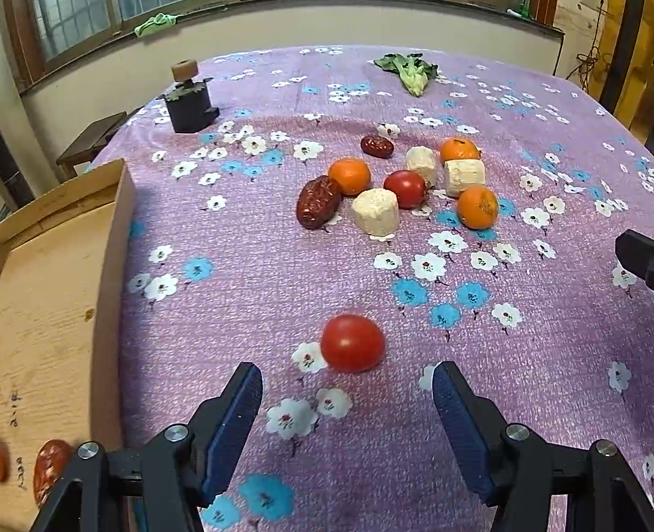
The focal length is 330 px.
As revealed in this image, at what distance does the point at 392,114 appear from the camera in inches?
14.14

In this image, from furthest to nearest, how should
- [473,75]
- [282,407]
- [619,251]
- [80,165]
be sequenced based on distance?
[80,165]
[473,75]
[282,407]
[619,251]

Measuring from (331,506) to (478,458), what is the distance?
9.0 cm

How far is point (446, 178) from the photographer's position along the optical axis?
0.792 ft

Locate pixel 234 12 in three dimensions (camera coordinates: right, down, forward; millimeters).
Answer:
(-386, -1019, 983)

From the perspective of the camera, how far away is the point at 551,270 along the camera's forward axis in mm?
201

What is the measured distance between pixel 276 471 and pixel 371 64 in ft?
1.971

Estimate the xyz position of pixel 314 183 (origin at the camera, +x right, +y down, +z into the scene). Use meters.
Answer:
(-0.009, -0.060, 0.233)

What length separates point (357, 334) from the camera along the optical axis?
155 millimetres

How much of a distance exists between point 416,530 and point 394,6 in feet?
4.712

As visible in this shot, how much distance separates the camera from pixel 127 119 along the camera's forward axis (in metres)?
1.164

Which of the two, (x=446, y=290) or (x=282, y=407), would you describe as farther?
(x=446, y=290)

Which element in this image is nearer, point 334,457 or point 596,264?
point 334,457

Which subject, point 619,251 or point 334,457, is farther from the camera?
point 334,457

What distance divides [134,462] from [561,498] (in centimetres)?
19.1

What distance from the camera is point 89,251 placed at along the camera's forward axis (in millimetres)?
225

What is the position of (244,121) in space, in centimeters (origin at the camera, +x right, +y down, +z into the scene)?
(-9.8, -16.9, 35.0)

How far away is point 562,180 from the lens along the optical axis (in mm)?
274

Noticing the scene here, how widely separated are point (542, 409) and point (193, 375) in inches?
7.82

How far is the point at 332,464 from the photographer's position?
134 millimetres

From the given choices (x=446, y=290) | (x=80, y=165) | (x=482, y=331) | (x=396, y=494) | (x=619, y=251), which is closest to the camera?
(x=619, y=251)

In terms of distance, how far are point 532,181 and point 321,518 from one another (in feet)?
0.968

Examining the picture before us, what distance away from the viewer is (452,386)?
0.303ft
